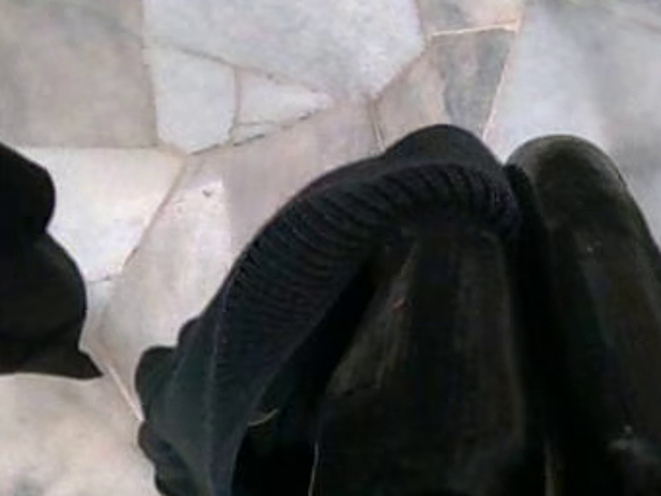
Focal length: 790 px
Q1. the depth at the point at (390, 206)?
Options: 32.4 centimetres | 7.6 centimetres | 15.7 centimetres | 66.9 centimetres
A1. 7.6 centimetres

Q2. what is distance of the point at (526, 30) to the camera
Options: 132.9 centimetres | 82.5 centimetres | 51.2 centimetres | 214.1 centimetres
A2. 82.5 centimetres

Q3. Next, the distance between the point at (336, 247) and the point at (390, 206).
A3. 0.8 centimetres

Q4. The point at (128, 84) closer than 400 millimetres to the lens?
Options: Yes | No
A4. No

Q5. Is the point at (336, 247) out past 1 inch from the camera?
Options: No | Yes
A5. Yes

